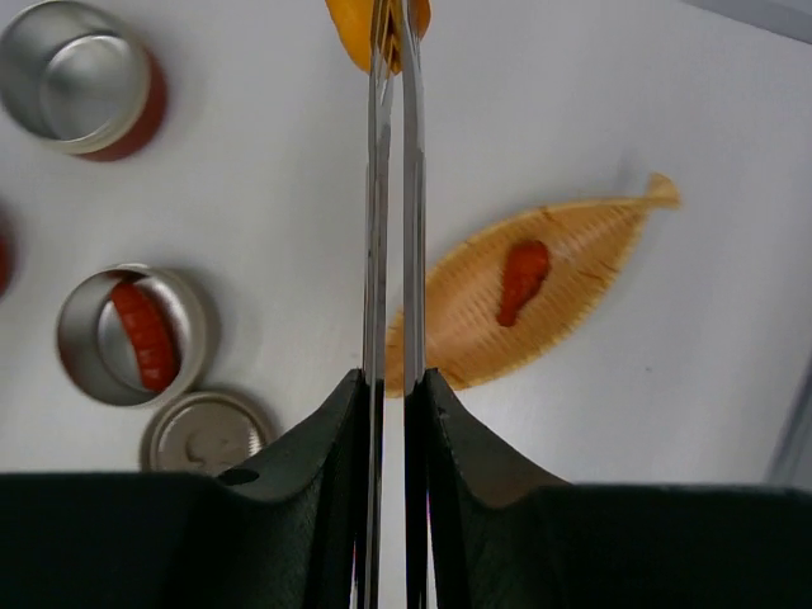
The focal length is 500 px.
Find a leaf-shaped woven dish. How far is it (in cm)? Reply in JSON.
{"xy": [590, 235], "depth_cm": 38.6}
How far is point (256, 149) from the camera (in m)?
0.421
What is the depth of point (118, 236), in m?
0.428
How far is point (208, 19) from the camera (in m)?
0.419
